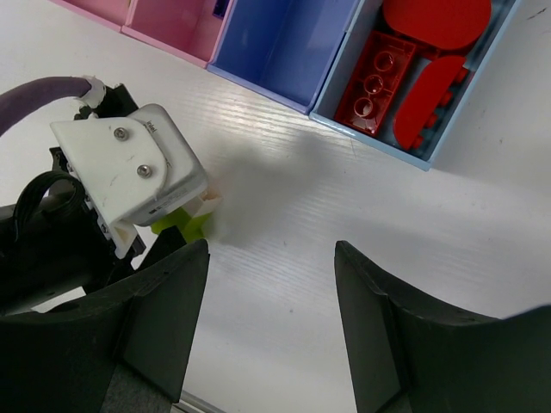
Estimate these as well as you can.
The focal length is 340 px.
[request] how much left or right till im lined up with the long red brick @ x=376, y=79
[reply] Right 6.9 centimetres
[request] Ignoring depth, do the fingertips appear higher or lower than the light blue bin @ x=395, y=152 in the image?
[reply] Lower
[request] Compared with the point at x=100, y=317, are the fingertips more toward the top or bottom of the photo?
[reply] Top
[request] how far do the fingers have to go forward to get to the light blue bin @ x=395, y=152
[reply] 5.9 centimetres
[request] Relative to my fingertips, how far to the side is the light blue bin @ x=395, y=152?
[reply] Right 6.7 centimetres
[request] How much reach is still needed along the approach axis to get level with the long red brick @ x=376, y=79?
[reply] 13.4 centimetres
